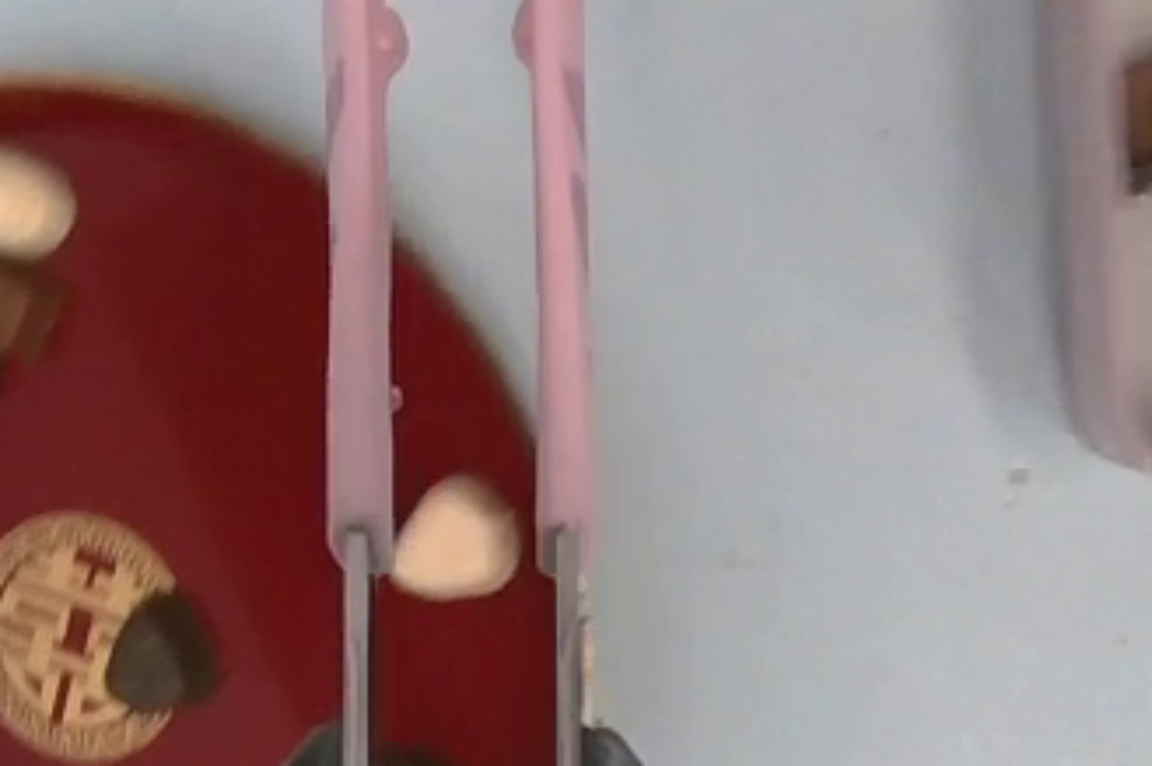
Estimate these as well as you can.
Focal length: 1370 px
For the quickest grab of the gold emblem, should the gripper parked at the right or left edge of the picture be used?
Left.

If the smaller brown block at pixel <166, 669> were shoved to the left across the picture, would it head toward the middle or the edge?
The edge.

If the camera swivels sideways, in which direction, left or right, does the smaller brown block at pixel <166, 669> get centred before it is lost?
Left.

